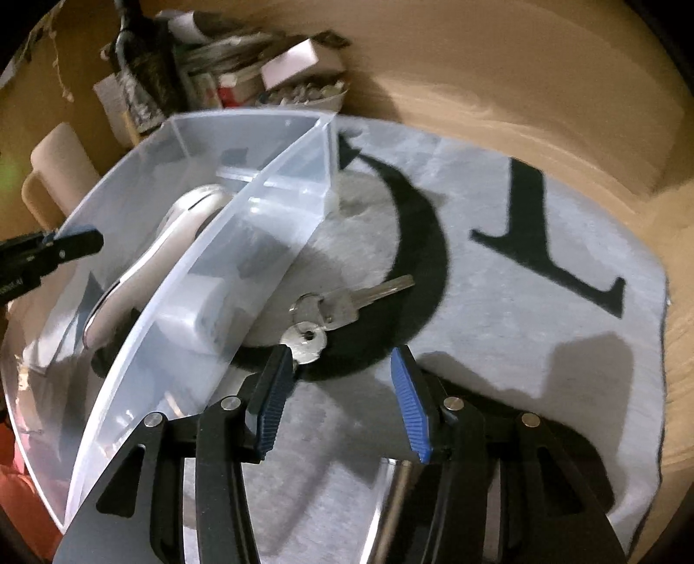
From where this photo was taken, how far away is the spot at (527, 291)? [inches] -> 6.0 inches
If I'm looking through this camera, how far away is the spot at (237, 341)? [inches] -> 5.5 inches
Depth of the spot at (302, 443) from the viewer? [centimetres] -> 11.6 centimetres
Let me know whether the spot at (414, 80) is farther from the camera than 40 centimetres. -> no
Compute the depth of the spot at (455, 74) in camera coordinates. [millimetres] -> 207 millimetres
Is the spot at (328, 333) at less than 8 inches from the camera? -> yes
